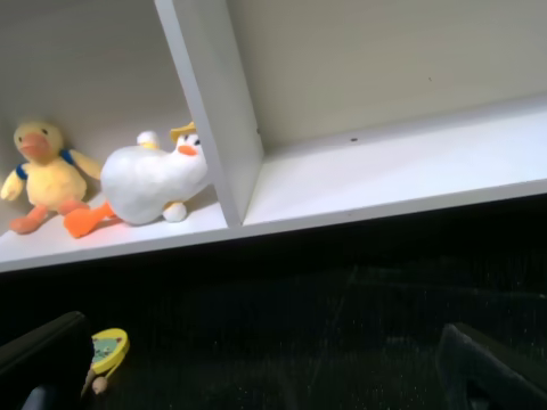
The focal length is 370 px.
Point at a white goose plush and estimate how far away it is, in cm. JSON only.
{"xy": [153, 178], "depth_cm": 34.0}
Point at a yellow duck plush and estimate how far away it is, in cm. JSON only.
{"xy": [49, 177], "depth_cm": 43.7}
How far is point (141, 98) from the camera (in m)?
0.44
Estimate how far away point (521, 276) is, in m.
0.31
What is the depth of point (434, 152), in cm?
36.4
